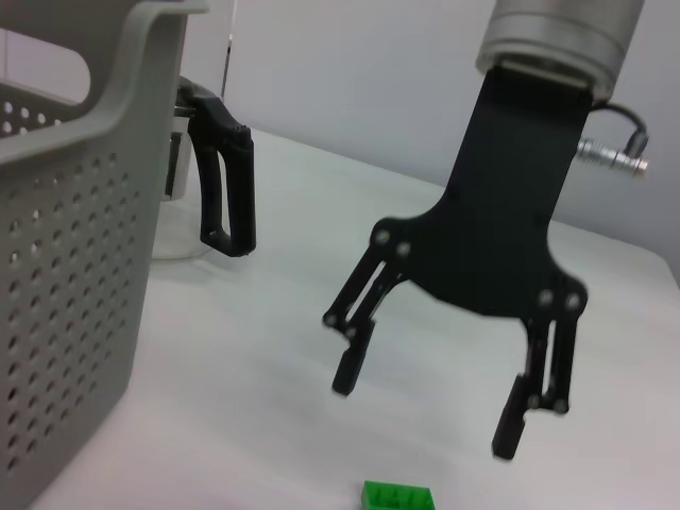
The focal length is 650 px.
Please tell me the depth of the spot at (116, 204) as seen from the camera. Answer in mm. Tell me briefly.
Depth: 246 mm.

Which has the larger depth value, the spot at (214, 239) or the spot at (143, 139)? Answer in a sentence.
My answer is the spot at (214, 239).

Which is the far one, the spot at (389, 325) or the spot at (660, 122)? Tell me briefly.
The spot at (660, 122), I'd say.

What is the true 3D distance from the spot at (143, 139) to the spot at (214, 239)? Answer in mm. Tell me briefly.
~214 mm

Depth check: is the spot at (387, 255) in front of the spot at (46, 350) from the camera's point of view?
nope

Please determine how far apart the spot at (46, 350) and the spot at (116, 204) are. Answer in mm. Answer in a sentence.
The distance is about 58 mm.

